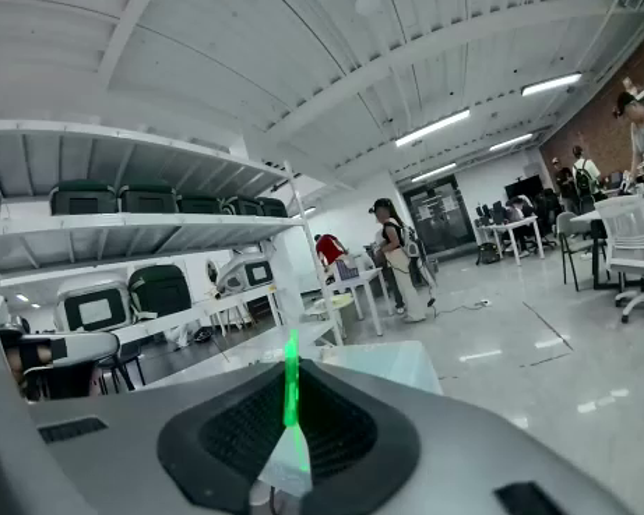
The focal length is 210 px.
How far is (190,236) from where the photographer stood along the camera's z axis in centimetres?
108.0

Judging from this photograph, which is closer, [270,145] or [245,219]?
[245,219]

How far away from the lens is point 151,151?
2.677 ft

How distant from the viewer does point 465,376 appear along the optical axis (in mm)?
1262

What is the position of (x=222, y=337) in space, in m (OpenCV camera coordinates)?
(-1.770, 1.449, 3.415)

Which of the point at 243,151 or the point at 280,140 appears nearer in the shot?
the point at 243,151

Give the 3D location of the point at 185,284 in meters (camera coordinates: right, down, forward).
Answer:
(-0.690, 0.136, 0.934)

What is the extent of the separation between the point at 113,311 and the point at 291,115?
258.4cm

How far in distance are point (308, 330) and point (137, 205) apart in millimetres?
1330

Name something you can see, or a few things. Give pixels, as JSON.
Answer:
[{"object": "star stick", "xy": [292, 387]}]

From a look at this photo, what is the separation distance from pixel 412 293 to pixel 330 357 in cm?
200.5

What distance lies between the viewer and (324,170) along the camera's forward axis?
3850 millimetres

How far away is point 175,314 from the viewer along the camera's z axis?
26.84 inches

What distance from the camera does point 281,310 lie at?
6.314 ft

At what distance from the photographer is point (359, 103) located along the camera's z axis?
239.2 centimetres

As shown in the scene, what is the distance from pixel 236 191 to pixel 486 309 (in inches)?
114.70

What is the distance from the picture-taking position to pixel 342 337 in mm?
2683

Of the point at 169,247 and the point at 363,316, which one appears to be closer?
the point at 169,247
